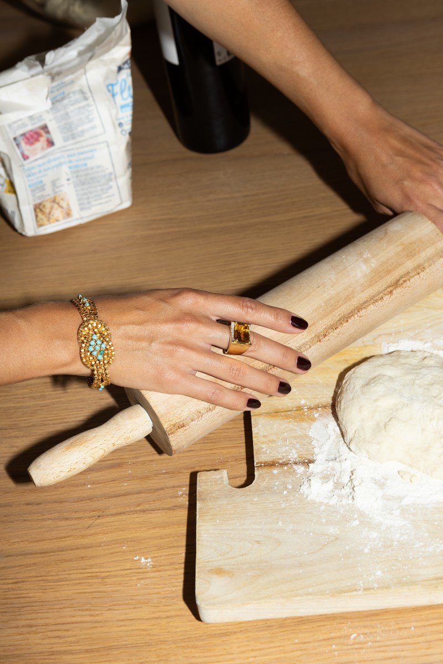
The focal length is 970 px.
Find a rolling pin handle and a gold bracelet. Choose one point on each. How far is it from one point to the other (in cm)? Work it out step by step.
Rolling pin handle: at (90, 446), depth ≈ 69.3 cm
Gold bracelet: at (94, 342), depth ≈ 69.8 cm
Difference across the image ≈ 7.4 cm
Depth difference = 69.8 - 69.3 = 0.5 cm
Straight-line distance = sqrt(difference across the image^2 + depth difference^2) = sqrt(7.4^2 + 0.5^2) = 7.4 cm
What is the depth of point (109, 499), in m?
0.742
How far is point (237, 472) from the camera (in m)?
0.741
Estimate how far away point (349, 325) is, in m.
0.748
